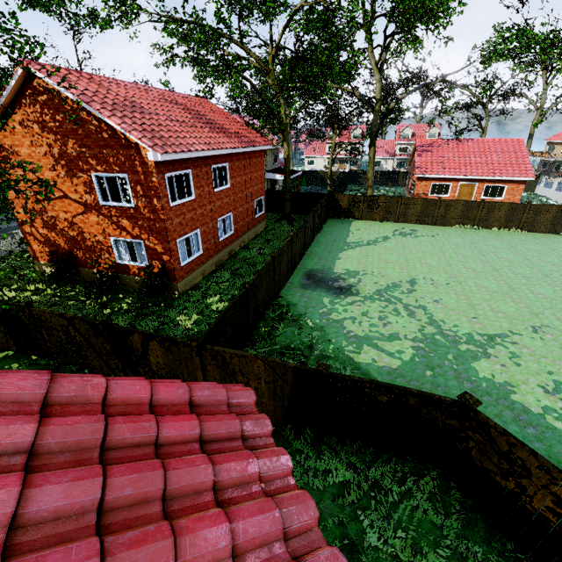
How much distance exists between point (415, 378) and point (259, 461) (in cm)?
807

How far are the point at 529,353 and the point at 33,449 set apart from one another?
1419 centimetres

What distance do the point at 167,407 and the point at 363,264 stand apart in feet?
53.4

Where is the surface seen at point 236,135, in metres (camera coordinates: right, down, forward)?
(-2.92, -9.58, 18.52)

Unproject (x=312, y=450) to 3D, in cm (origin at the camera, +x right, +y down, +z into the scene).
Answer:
(81, 442, 734)

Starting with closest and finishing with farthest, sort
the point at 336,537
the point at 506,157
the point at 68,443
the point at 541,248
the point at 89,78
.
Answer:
1. the point at 68,443
2. the point at 336,537
3. the point at 89,78
4. the point at 541,248
5. the point at 506,157

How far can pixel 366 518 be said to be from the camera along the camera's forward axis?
5934 mm

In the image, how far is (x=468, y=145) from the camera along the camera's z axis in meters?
31.0

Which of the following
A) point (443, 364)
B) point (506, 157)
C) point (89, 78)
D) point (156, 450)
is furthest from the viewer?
point (506, 157)

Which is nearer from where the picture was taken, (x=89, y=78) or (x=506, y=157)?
(x=89, y=78)

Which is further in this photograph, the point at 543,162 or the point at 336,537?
the point at 543,162

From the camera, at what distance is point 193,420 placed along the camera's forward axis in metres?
3.26

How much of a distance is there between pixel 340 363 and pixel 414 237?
54.6 feet

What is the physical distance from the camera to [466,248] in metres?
20.5

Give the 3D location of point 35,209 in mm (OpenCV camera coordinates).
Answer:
(-12938, -3773, 14812)

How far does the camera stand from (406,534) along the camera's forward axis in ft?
19.0

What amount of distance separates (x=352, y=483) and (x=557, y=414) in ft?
22.1

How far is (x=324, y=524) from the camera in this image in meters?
5.93

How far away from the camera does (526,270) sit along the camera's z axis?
17.2 metres

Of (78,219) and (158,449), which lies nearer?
(158,449)

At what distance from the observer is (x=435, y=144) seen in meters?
31.8

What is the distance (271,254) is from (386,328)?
5994 millimetres

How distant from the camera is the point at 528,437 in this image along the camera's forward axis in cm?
769
